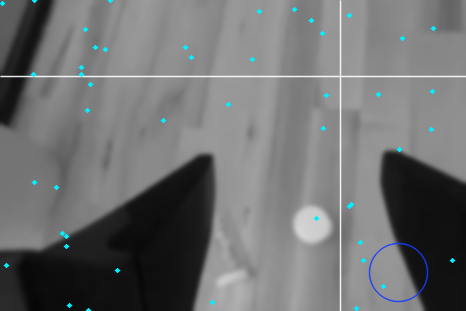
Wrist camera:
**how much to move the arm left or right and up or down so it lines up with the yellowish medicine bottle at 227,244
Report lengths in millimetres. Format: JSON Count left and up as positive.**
{"left_mm": 39, "up_mm": -192}

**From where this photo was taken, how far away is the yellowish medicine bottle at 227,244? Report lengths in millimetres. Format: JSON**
{"answer_mm": 366}

